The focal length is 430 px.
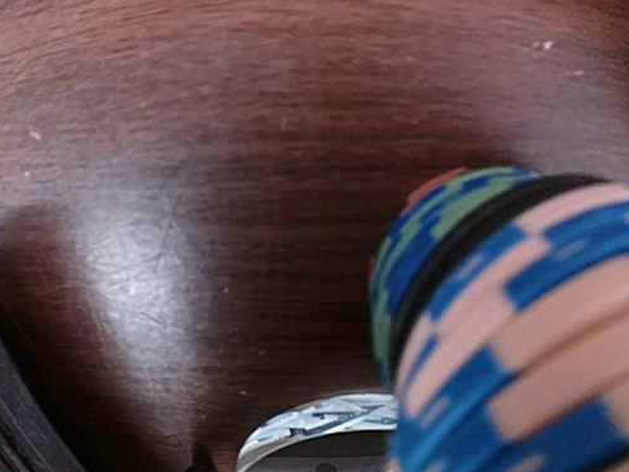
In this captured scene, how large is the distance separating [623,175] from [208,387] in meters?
0.09

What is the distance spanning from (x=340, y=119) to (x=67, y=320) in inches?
2.54

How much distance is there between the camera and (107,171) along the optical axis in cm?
6.6

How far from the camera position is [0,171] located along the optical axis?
0.07m

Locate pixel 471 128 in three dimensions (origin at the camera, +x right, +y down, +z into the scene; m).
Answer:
(0.024, -0.017, 0.062)

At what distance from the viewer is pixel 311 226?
0.224 feet

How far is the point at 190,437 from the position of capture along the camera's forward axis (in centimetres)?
8.6

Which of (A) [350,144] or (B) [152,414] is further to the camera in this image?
(B) [152,414]

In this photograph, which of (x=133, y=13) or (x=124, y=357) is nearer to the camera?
(x=133, y=13)

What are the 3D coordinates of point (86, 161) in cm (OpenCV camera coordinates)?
(-3.8, -1.3, 6.5)

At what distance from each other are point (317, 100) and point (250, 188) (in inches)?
0.66

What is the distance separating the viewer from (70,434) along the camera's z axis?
0.09 metres

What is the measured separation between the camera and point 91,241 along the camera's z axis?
0.07 m

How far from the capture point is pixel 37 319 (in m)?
0.08

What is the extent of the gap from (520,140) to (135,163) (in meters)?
0.06

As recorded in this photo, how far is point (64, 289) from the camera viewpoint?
0.07m

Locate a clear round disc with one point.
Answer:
(315, 471)
